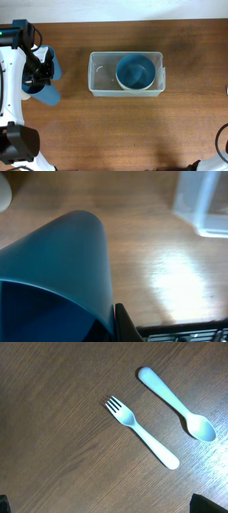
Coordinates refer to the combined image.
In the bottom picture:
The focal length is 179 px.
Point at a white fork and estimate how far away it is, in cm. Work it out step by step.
Location: (141, 432)
Edge pixels: (106, 398), (176, 467)
Apparent size = √((176 - 106)² + (467 - 398)²) = 98 px
Real size ≈ 16.5 cm
Distance from the camera = focal length · real size / apparent size = 179 · 16.5 / 98 = 30.1 cm
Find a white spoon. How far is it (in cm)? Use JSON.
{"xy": [176, 404], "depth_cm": 28.0}
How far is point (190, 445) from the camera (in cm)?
29.6
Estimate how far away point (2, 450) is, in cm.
32.4
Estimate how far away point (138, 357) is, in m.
0.281
